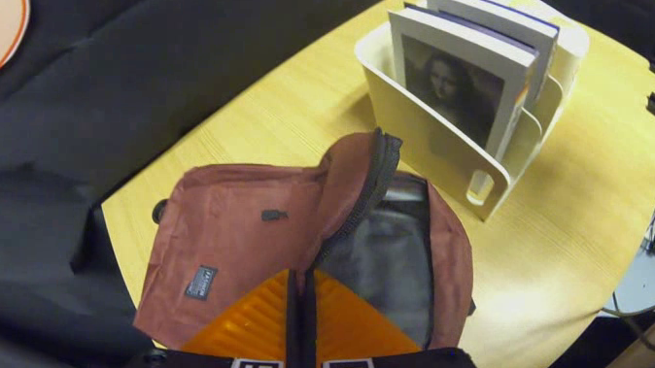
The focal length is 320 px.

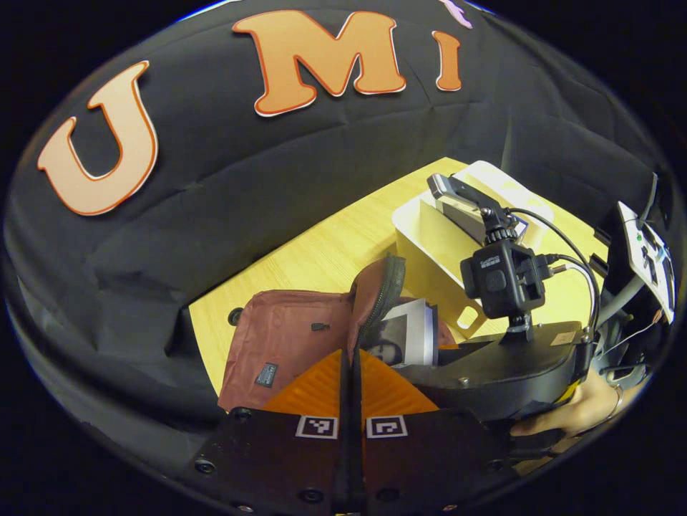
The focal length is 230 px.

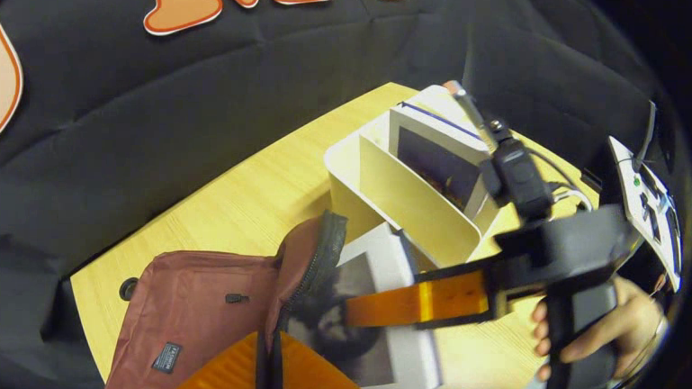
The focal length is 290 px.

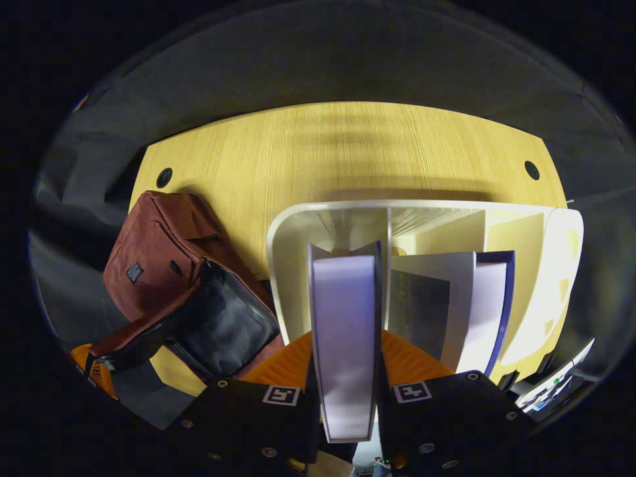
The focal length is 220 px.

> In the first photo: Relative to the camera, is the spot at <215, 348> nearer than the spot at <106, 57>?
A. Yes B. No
A. Yes
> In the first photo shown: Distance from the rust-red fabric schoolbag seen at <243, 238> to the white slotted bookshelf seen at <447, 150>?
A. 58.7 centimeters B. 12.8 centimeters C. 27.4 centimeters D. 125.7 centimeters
C. 27.4 centimeters
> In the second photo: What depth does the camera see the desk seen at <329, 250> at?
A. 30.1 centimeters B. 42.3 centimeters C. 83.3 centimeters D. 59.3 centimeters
D. 59.3 centimeters
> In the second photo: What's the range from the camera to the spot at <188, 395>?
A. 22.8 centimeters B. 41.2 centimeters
B. 41.2 centimeters
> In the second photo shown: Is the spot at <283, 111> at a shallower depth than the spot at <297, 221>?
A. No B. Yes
B. Yes
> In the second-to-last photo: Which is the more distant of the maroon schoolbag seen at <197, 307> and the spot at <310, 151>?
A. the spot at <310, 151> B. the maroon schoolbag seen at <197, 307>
A. the spot at <310, 151>
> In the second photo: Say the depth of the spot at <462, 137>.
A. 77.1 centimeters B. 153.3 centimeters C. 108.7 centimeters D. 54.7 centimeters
A. 77.1 centimeters
